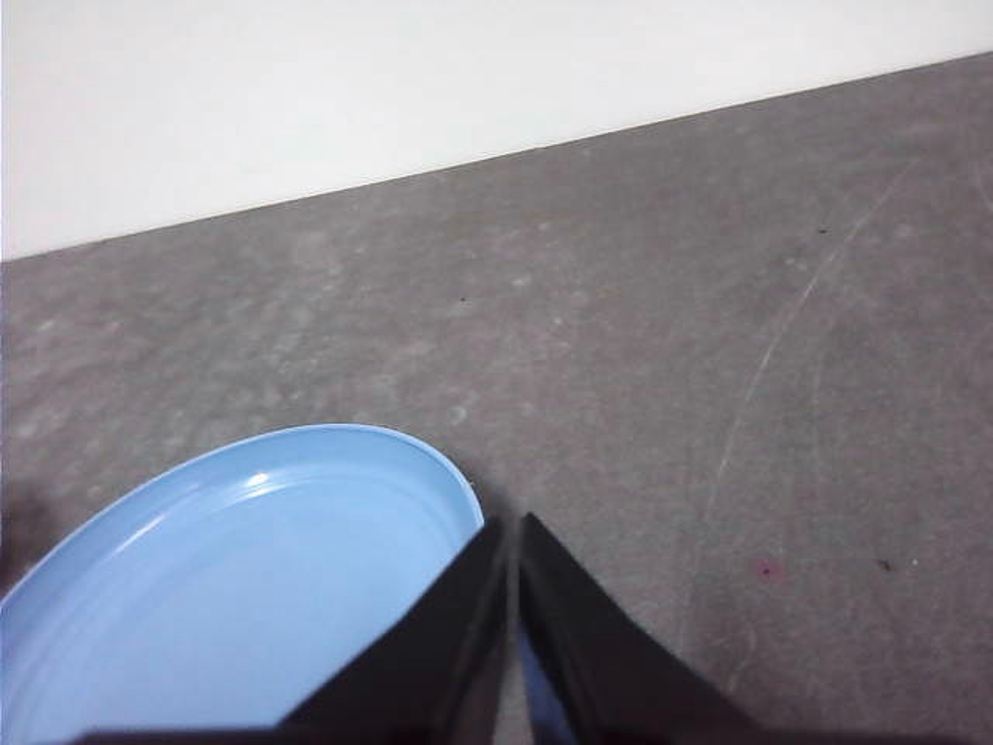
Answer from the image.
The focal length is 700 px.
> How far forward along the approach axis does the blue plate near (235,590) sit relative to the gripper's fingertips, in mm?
Estimated 132mm.
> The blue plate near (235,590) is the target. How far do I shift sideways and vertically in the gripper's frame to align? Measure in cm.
You'd move 11.3cm to the left and 11.6cm down.
